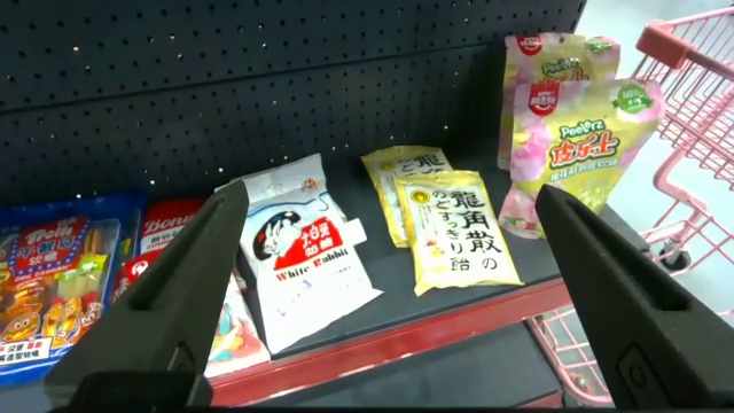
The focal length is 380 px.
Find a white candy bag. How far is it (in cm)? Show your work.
Location: (314, 286)
Edges: (252, 268), (344, 226)
Size in the image = √((344 − 252)² + (268 − 226)²) = 101 px
Real size ≈ 11.7 cm
Depth = focal length × real size / size in the image = 380 × 11.7 / 101 = 44.0 cm
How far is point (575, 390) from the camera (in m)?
0.733
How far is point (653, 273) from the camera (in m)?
0.088
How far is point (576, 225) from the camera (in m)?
0.106
